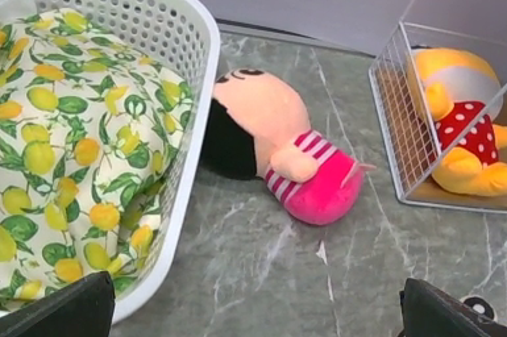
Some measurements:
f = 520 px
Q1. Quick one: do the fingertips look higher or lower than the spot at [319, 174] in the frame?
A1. The fingertips are lower in the frame.

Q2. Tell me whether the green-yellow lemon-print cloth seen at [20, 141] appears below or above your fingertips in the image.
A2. The green-yellow lemon-print cloth seen at [20, 141] appears above the fingertips in the image.

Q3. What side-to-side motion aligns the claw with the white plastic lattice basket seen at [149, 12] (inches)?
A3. Close to 4.9 in left.

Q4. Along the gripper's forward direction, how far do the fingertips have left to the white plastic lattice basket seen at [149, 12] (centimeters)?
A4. I'd say 40.2 cm.

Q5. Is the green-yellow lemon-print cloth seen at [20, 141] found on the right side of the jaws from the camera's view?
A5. no

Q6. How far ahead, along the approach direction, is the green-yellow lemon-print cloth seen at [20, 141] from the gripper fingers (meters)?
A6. That'd be 0.189 m.

